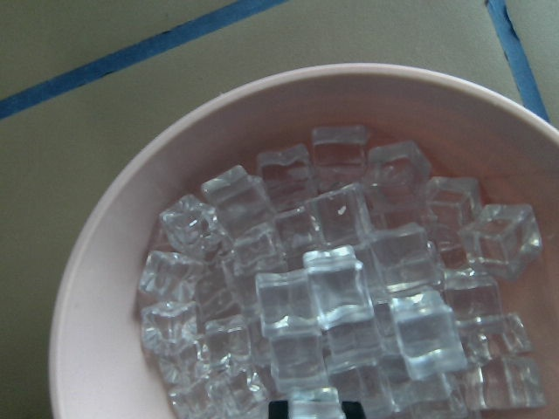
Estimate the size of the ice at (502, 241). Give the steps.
Real size: about 3.1 cm
Edge pixels: (490, 205), (514, 278)
Apparent size = sqrt((514 - 490)^2 + (278 - 205)^2) = 77 px
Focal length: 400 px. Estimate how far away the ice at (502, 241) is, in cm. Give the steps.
Depth = focal length * real size / apparent size = 400 * 3.1 / 77 = 16.1 cm
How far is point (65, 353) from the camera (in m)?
0.14
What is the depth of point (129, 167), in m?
0.13
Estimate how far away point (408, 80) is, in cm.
12.6
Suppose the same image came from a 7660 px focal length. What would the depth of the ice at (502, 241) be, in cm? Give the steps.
Depth = focal length * real size / apparent size = 7660 * 3.1 / 77 = 308.4 cm
